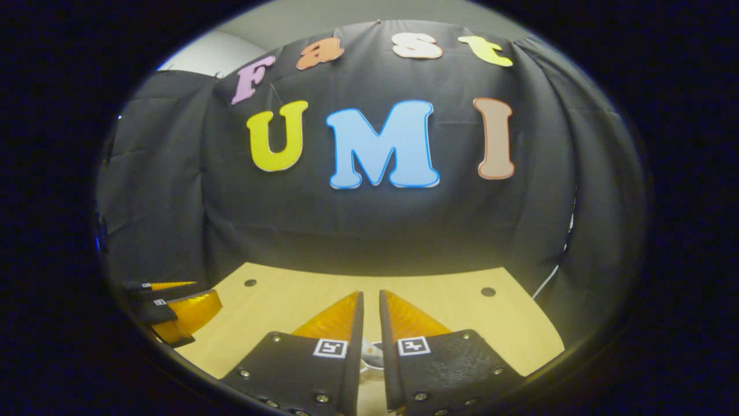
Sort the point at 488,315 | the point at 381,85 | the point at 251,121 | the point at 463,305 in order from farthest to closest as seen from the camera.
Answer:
the point at 251,121
the point at 381,85
the point at 463,305
the point at 488,315

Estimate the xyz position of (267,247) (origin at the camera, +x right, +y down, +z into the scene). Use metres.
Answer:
(-0.454, 0.173, 0.717)

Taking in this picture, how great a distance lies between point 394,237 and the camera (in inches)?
23.84

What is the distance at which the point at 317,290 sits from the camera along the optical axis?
55.7cm

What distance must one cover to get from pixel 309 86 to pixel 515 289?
1085mm

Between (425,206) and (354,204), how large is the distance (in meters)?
0.225

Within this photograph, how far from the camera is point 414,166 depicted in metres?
0.527

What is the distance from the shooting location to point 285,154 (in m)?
0.603

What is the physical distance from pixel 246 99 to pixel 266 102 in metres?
0.154

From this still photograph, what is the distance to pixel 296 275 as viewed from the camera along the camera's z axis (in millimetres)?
644

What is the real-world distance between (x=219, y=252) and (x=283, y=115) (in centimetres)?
90.4

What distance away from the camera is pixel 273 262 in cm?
73.6

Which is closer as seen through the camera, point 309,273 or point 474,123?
point 474,123

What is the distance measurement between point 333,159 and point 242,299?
24.98 inches

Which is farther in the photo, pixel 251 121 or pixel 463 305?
pixel 251 121

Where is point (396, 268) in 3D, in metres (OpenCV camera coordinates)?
(0.093, 0.233, 0.642)

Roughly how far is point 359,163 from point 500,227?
0.547m

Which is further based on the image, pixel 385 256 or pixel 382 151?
pixel 385 256

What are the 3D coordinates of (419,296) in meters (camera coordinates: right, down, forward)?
(0.150, 0.293, 0.503)

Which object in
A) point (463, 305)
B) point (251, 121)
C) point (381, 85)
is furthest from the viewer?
point (251, 121)

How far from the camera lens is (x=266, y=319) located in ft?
1.272

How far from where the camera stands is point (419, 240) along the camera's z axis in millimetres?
595

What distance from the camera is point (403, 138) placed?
51.1 centimetres
